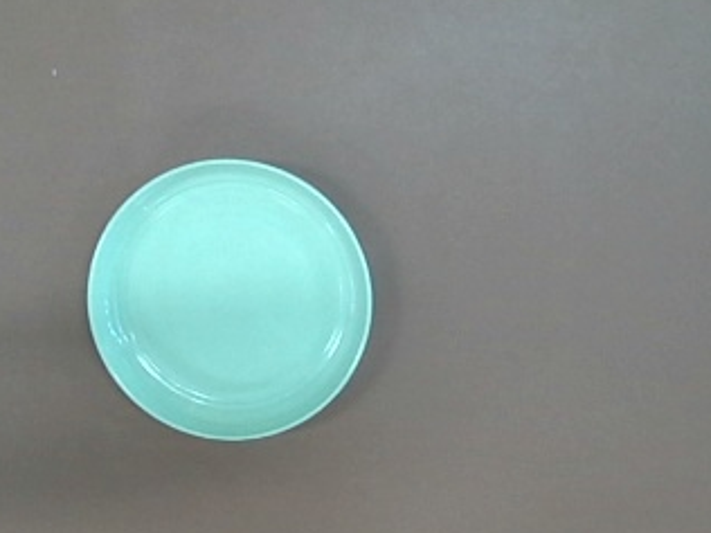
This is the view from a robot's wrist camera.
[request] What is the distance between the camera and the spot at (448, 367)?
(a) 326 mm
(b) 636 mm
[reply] (b) 636 mm
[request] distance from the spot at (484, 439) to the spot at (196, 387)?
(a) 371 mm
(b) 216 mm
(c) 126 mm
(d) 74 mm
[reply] (b) 216 mm
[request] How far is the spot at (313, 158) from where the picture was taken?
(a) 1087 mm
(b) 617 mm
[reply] (b) 617 mm
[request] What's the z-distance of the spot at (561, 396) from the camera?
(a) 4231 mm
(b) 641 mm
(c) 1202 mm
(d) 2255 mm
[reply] (b) 641 mm
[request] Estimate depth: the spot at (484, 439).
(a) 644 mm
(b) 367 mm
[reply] (a) 644 mm
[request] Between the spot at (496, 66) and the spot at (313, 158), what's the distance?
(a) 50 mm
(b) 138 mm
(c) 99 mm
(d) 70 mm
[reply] (b) 138 mm
